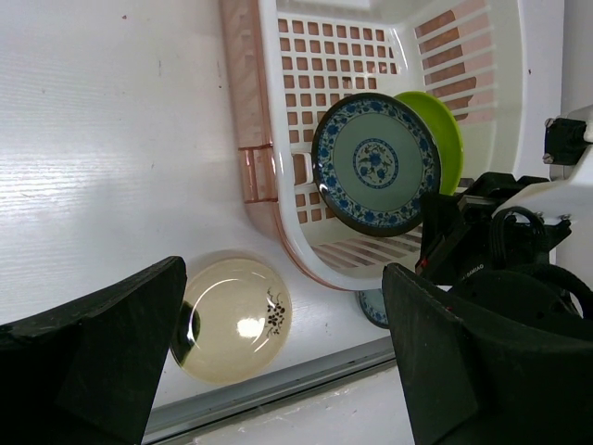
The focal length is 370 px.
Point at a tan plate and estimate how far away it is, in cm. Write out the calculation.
Location: (235, 315)
Edges: (217, 383), (251, 260)
Apparent size = √((251 − 217)² + (383 − 260)²) = 128 px
Physical size ≈ 15.1 cm
Depth = focal length × physical size / apparent size = 370 × 15.1 / 128 = 43.6 cm
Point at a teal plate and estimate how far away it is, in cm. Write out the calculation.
Location: (373, 153)
Edges: (343, 222), (406, 105)
Apparent size = √((406 − 343)² + (222 − 105)²) = 133 px
Physical size ≈ 14.2 cm
Depth = focal length × physical size / apparent size = 370 × 14.2 / 133 = 39.5 cm
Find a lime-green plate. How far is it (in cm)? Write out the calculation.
Location: (433, 111)
Edges: (417, 90), (459, 179)
Apparent size = √((459 − 417)² + (179 − 90)²) = 98 px
Physical size ≈ 11.3 cm
Depth = focal length × physical size / apparent size = 370 × 11.3 / 98 = 42.7 cm
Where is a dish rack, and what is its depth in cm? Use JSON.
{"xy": [301, 55], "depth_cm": 45.0}
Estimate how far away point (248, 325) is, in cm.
45.3
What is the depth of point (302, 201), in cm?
47.1
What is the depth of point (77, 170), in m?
0.359
